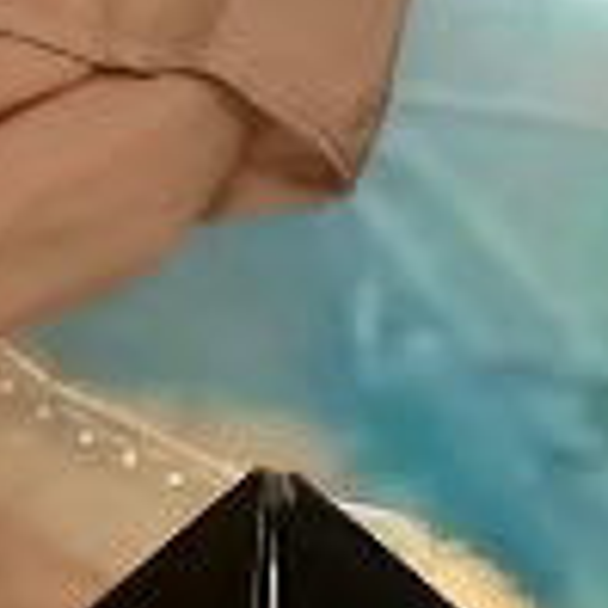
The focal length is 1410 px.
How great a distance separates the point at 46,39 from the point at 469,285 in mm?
129

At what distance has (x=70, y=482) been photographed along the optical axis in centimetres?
35.8

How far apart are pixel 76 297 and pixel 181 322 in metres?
0.029

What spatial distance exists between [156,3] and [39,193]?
2.31 inches

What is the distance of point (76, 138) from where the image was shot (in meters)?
0.361

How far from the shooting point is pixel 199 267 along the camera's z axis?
1.180 ft

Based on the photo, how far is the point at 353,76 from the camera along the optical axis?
35.3 cm

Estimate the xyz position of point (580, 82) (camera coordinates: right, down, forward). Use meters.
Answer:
(0.067, -0.054, 0.347)

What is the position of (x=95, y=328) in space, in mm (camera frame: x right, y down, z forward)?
(-54, 6, 364)

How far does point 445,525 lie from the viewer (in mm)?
336

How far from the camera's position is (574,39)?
349 mm

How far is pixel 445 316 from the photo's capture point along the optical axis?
34.4 cm

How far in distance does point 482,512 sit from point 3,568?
0.123 metres

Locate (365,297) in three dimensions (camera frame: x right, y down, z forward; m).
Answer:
(0.015, -0.001, 0.349)

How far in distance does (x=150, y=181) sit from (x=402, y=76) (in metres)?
0.069

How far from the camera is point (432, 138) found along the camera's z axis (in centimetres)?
35.3

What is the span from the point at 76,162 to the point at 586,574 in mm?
161

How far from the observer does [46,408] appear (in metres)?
0.363
